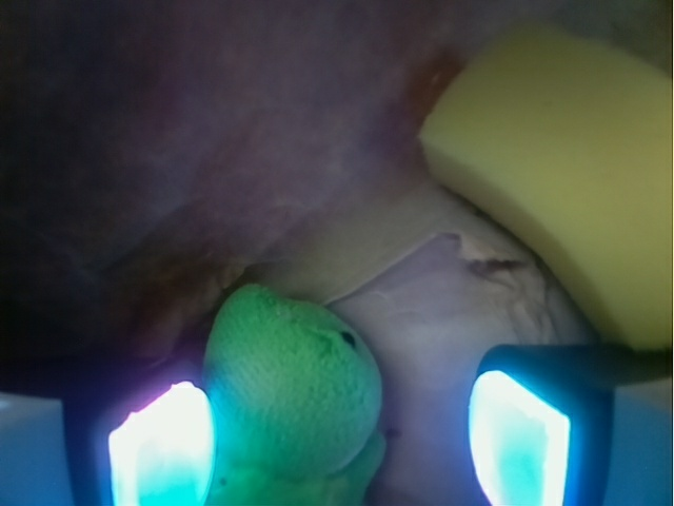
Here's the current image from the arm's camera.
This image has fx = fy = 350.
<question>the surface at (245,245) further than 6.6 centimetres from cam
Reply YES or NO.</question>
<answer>YES</answer>
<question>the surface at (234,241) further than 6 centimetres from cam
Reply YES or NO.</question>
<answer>YES</answer>
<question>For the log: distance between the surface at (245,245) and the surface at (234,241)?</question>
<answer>0.3 centimetres</answer>
